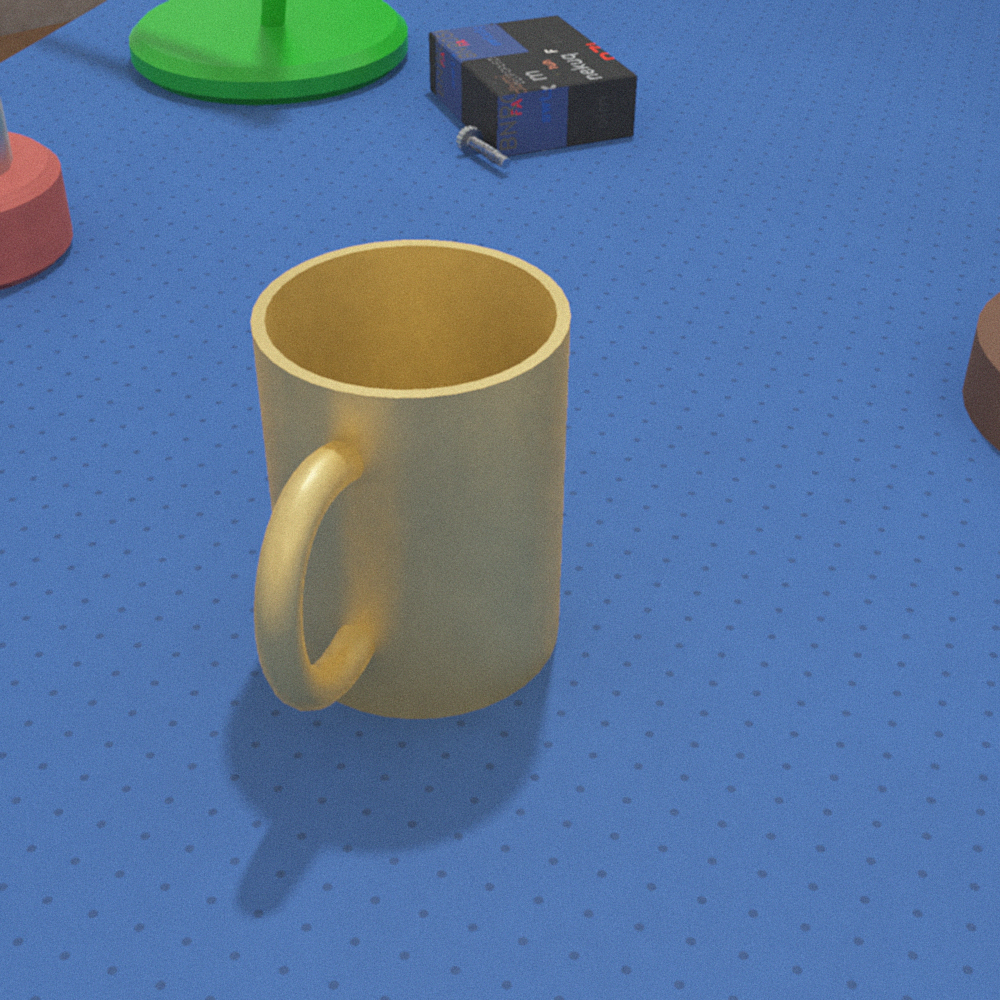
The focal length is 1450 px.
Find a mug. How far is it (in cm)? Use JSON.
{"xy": [410, 477], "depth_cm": 31.3}
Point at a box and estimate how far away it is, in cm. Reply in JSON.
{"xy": [532, 85], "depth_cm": 61.8}
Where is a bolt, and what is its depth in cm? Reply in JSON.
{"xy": [475, 145], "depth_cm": 62.1}
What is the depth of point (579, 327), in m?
0.511
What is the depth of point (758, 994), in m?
0.294
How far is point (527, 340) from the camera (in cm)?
35.6
